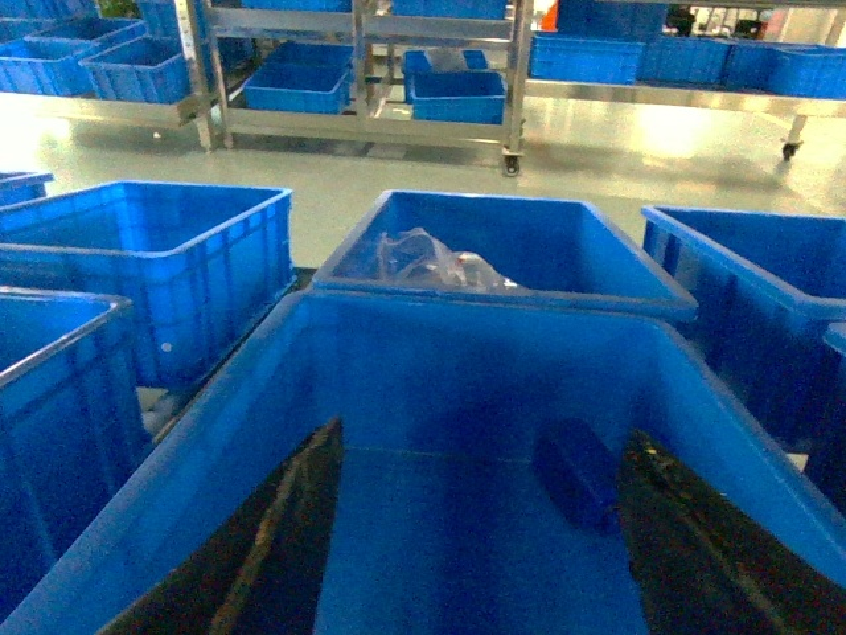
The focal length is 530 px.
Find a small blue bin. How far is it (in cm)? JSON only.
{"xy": [569, 257], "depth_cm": 91.1}
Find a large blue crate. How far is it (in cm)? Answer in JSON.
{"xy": [198, 254], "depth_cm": 60.9}
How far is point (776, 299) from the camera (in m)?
0.51
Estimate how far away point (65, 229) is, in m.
0.81
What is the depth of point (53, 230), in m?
0.78
